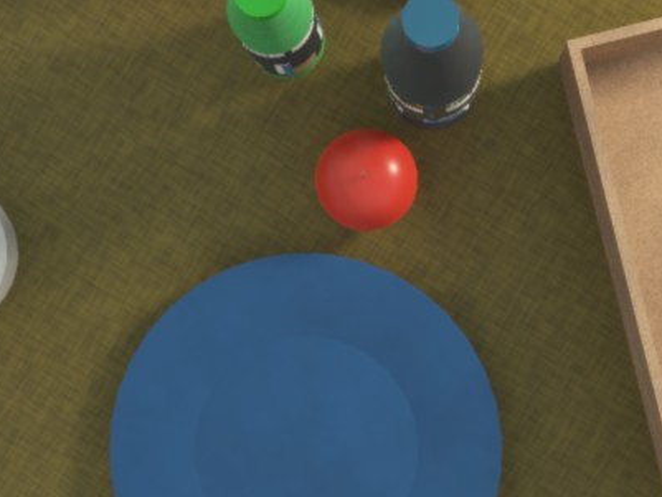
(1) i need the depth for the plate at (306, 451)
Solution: 1046 mm.
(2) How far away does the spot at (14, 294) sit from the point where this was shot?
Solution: 1069 mm.
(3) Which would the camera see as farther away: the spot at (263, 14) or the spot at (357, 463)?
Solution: The spot at (357, 463).
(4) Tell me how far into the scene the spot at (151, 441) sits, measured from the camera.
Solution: 1046 mm.
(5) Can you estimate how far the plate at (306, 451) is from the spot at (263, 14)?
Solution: 304 mm.
